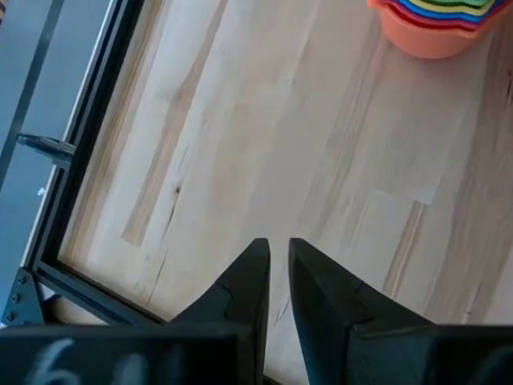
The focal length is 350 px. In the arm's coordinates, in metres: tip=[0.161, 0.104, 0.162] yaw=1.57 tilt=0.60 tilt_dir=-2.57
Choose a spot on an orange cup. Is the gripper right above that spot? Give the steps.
Orange cup: pixel (427, 43)
Where the gripper would land: (343, 249)
Gap right in the image ≈ 0.068 m
Gap up in the image ≈ 0.143 m
Image right, in the arm's axes = (cos(yaw), sin(yaw)) = (cos(1.57), sin(1.57)) = (0.001, 1.000)
Image up, in the arm's axes = (-sin(yaw), cos(yaw)) = (-1.000, 0.001)
Move = gap right · image right + gap up · image up = 0.068 · (0.001, 1.000) + 0.143 · (-1.000, 0.001) = (-0.143, 0.068) m
Target = tip + move = (0.161, 0.104) + (-0.143, 0.068) = (0.018, 0.172) m
Distance to move = √((-0.143)² + 0.068²) = 0.158 m
Lined up (within 0.02 m)? 0.158 ≥ 0.02, so no
